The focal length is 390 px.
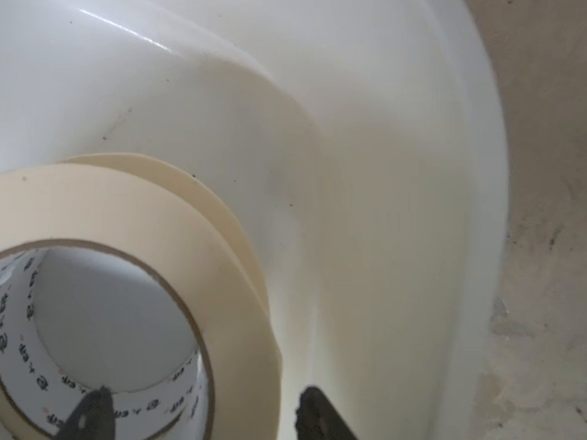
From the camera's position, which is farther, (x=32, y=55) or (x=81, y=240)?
(x=32, y=55)

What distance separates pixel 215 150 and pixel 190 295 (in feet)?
0.26

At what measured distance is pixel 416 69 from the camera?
107 mm

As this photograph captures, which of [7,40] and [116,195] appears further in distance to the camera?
[7,40]

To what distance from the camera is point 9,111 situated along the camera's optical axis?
0.14 m

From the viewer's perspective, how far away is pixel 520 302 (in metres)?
0.22

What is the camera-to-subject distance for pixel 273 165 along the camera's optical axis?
6.78 inches

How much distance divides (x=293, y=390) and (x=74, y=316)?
0.10m

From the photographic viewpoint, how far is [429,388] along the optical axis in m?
0.11

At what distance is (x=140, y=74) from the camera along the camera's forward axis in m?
0.15

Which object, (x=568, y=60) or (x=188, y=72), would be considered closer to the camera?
(x=188, y=72)

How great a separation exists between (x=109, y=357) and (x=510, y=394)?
18.8cm

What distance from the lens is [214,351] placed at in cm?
10.3

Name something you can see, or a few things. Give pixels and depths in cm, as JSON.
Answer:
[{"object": "cream masking-tape roll", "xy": [6, 214], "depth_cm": 8.6}]

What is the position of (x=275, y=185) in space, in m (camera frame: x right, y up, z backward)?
(-0.009, 0.014, -0.173)

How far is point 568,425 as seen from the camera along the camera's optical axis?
23.1 centimetres

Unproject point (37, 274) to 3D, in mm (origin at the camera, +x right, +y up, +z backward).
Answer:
(-108, -22, -148)

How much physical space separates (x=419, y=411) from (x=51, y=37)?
17.7cm
